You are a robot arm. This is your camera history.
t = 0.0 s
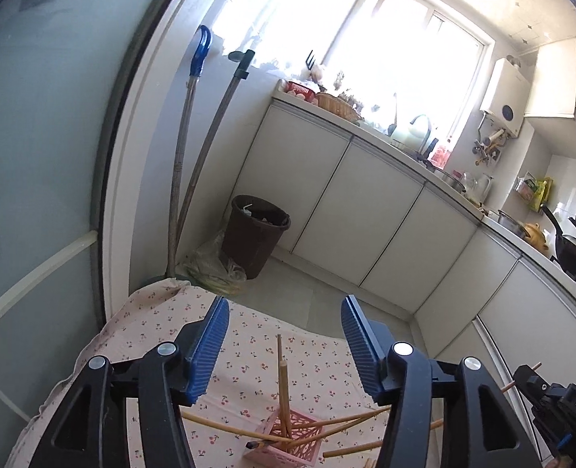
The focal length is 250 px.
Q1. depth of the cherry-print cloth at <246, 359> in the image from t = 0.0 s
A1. Estimated at 42.3 centimetres.

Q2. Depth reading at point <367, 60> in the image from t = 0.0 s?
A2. About 138.9 centimetres from the camera.

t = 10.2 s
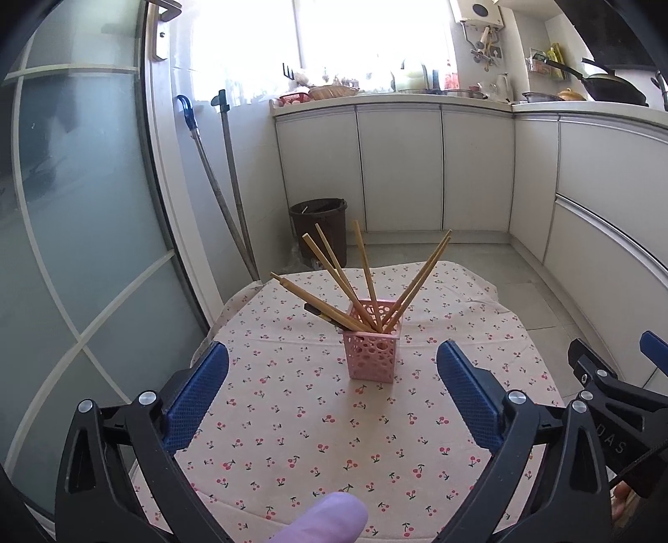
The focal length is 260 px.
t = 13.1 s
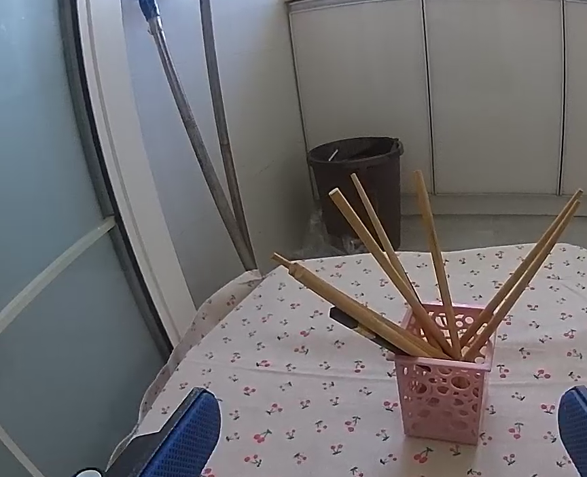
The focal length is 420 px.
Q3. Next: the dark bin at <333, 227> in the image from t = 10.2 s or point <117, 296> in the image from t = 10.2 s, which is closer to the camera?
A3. point <117, 296> in the image from t = 10.2 s

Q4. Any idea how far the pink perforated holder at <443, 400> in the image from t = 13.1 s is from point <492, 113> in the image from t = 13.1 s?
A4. I'd say 103.4 centimetres.

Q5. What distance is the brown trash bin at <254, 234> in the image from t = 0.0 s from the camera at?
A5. 94.2 centimetres.

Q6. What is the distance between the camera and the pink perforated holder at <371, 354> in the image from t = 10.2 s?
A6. Estimated at 32.6 centimetres.

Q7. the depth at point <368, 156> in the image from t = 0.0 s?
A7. Roughly 102.5 centimetres.

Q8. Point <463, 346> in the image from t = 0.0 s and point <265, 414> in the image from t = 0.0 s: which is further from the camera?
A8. Point <463, 346> in the image from t = 0.0 s is farther.

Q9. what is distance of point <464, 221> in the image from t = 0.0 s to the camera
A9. It's about 102.8 centimetres away.

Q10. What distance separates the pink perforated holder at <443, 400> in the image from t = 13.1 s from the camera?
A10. Somewhere near 29.2 centimetres.

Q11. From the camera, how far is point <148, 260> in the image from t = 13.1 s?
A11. Looks like 50.2 centimetres.

